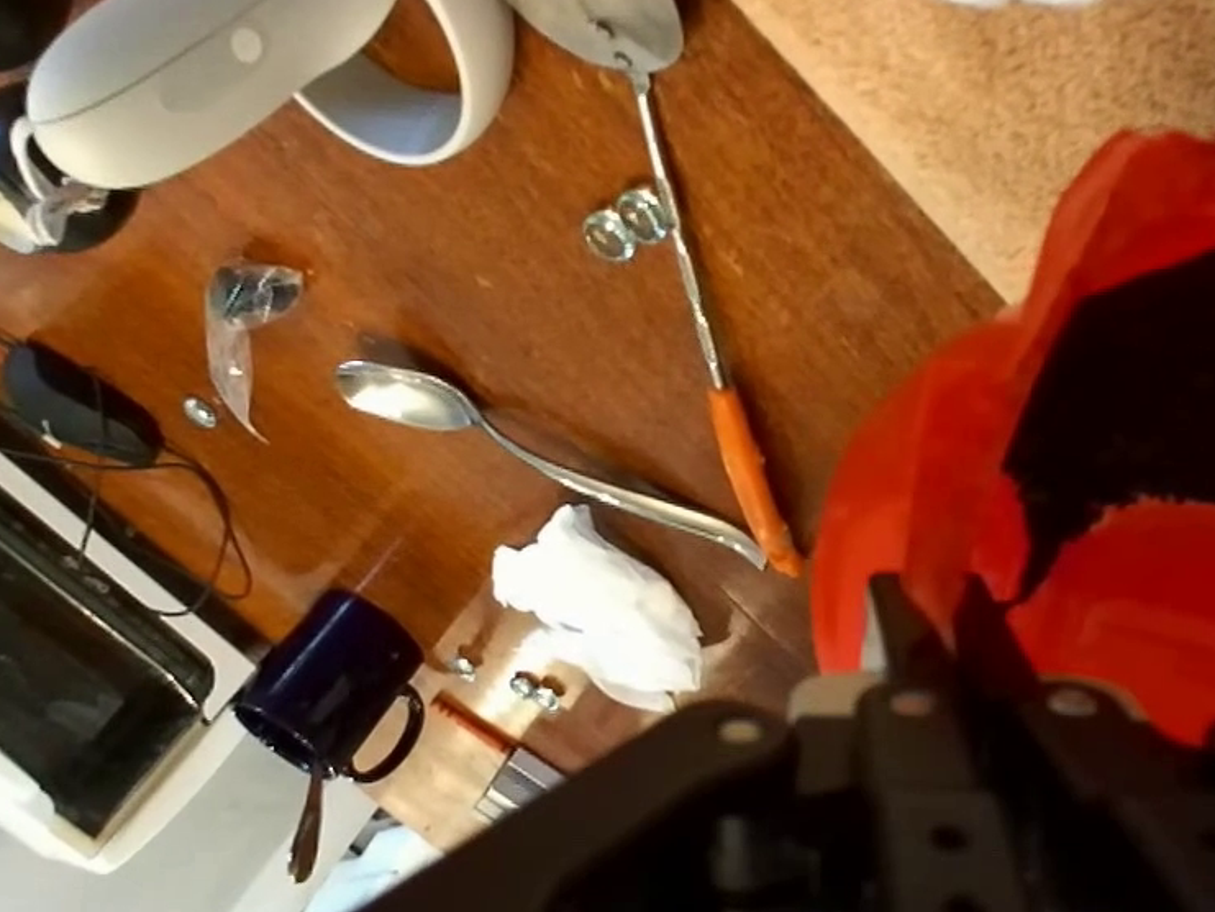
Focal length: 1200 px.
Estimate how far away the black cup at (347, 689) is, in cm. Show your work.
Physical size ~ 11.1 cm
Endpoints: (292, 764), (397, 623)
Size in pixels = sqrt((397 - 292)**2 + (764 - 623)**2) = 176 px
Depth = focal length * physical size / size in pixels = 1200 * 11.1 / 176 = 75.7 cm
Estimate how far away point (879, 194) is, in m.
0.341
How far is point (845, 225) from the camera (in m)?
0.358
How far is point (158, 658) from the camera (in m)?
0.933
